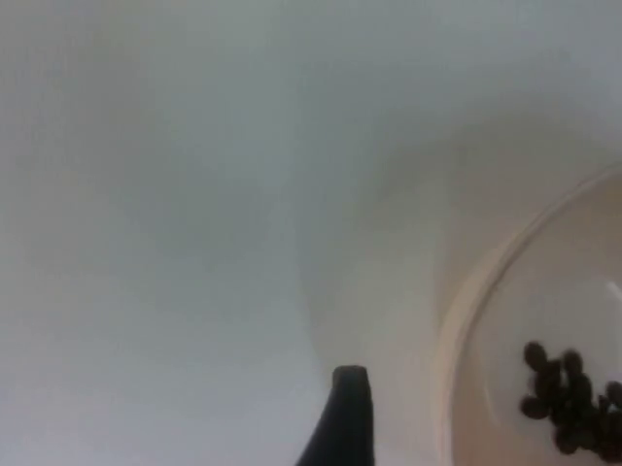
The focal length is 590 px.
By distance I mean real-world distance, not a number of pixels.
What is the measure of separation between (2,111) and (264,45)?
93 millimetres

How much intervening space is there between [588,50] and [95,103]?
0.183 m

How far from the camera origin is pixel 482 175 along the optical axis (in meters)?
0.227

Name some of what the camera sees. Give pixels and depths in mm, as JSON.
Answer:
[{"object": "bowl", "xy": [501, 359], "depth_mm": 231}]

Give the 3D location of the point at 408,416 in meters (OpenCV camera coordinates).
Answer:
(0.036, 0.066, 0.228)

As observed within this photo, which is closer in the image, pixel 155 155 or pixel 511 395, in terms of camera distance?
pixel 155 155

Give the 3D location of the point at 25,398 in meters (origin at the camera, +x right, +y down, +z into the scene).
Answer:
(-0.101, 0.054, 0.211)

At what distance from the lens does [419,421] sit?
9.00 inches

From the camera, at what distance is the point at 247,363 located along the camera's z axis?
22.0cm

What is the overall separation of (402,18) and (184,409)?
16.3 cm

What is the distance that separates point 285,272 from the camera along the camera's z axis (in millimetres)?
220

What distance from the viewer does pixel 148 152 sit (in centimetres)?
21.2

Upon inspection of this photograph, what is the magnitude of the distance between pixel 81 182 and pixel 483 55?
153mm

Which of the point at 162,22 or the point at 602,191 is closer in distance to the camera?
the point at 162,22

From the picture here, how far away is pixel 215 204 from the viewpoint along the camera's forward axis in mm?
215

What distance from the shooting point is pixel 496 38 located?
0.224 meters

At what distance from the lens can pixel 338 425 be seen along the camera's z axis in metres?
0.124
